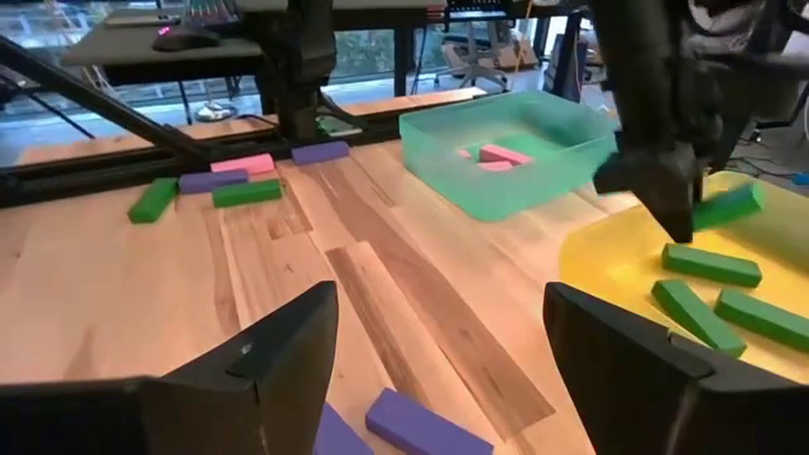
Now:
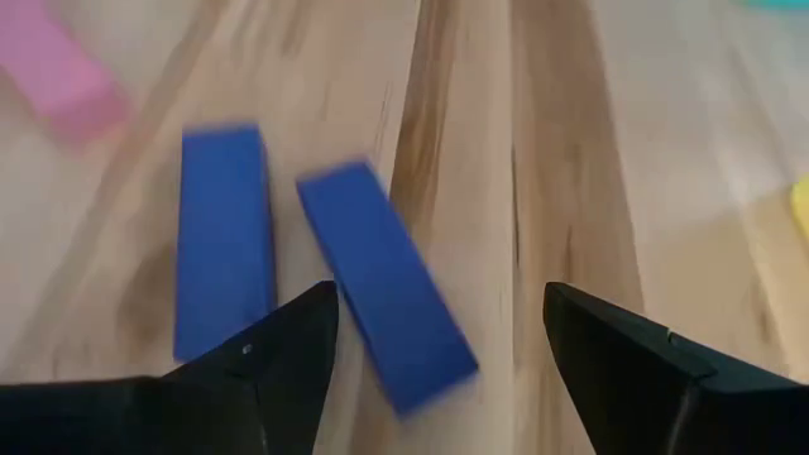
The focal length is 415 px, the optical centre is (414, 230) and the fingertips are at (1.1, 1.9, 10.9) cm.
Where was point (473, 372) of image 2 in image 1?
[493, 449]
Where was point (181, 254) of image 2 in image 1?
out of view
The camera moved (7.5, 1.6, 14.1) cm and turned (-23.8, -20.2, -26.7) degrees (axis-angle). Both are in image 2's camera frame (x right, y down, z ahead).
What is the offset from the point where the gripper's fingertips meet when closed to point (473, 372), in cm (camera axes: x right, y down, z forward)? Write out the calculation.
In image 1: (493, 449)
Lens distortion: small
Corrected for the turn = (493, 449) rotated by (23.8, 20.2, 26.7) degrees = (566, 317)
Disparity in x = 566 − 473 = 93 px
Pixels from centre = 566 − 414 = 152 px
Depth = (focal length × move right − pixels from centre × move ahead) / disparity = (415 × 7.5 − 152 × 14.1) / 93 = (3112.5 − 2143.2) / 93 = 969.3 / 93 = 10.4 cm
Right of the camera = (x − centre x) × depth / focal length = (473 − 414) × 10.4 / 415 = 1.5 cm
Down from the camera = (y − centre y) × depth / focal length = (372 − 230) × 10.4 / 415 = 3.6 cm
Offset = (right, down, depth) − fingertips = (1.5, 3.6, 10.4) − (1.1, 1.9, 10.9) = (0.4, 1.7, -0.5) cm
Would the fingertips close on that exact spot? maybe
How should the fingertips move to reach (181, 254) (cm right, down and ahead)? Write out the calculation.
In image 1: out of view, so can't triangulate
Estimated depth ≈ 11.4 cm
Right of the camera = (x − centre x) × depth / focal length = (181 − 414) × 11.4 / 415 = -6.4 cm
Down from the camera = (y − centre y) × depth / focal length = (254 − 230) × 11.4 / 415 = 0.7 cm
Offset = (right, down, depth) − fingertips = (-6.4, 0.7, 11.4) − (1.1, 1.9, 10.9) = (-7.5, -1.2, 0.5) cm
Would the fingertips close on that exact spot? no
